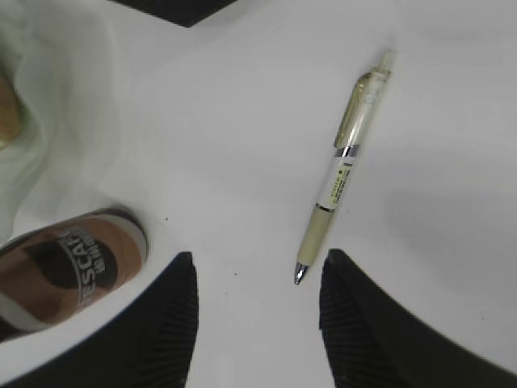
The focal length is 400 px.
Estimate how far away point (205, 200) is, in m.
0.275
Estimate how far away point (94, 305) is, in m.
0.332
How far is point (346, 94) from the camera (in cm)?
22.9
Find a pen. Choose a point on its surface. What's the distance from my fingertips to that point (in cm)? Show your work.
Where the fingertips would meet: at (256, 261), depth ≈ 12.1 cm
Pen: at (342, 165), depth ≈ 22.7 cm
Ahead = object depth - fingertip depth = 22.7 - 12.1 = 10.6 cm
Right of the fingertips ≈ 4.8 cm
Down from the fingertips ≈ -3.3 cm
Straight-line distance = √(ahead² + right² + down²) = √(10.6² + 4.8² + (-3.3)²) = 12.1 cm
